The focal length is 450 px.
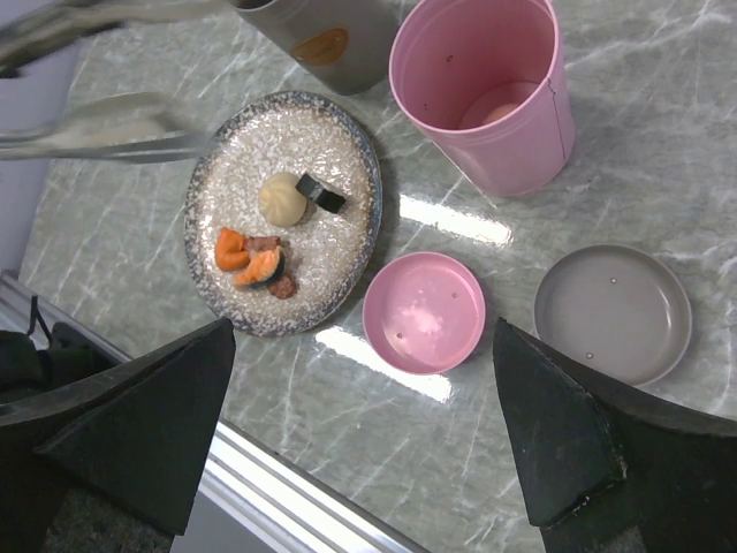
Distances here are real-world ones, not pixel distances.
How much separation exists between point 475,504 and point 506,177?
285 mm

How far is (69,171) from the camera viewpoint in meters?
0.722

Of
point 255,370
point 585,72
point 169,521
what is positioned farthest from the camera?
point 255,370

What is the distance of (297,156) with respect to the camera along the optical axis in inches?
20.07

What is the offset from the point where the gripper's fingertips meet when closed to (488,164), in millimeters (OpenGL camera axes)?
(86, 97, -176)

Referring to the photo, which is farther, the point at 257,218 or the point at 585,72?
the point at 257,218

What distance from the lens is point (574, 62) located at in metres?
0.396

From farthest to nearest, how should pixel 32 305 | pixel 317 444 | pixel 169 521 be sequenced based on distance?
pixel 32 305 > pixel 317 444 > pixel 169 521

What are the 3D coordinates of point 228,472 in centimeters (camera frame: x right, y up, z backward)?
(-17.3, -23.2, -52.6)

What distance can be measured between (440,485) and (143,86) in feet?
2.168

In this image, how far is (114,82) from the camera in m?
0.688

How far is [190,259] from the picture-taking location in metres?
0.552

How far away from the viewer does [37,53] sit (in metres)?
0.241

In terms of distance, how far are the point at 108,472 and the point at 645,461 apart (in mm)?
89

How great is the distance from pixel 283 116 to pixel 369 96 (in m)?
0.105

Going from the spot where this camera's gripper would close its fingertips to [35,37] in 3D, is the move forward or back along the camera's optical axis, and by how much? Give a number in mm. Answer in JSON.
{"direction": "forward", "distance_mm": 84}

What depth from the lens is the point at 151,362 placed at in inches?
4.05

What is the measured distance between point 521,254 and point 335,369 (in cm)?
22.1

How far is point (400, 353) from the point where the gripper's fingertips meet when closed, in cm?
28.1

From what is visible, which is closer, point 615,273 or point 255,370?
point 615,273

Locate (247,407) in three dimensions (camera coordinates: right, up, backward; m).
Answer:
(-0.151, -0.154, -0.524)

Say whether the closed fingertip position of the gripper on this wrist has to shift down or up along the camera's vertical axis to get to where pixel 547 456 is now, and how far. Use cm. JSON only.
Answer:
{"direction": "down", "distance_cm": 2.2}

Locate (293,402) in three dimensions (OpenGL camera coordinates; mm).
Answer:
(-92, -141, -496)

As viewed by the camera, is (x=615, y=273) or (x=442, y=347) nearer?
(x=615, y=273)

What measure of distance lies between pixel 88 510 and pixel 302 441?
17.13 inches

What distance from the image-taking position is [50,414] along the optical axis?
7.3cm

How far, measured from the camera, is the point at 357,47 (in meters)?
0.426
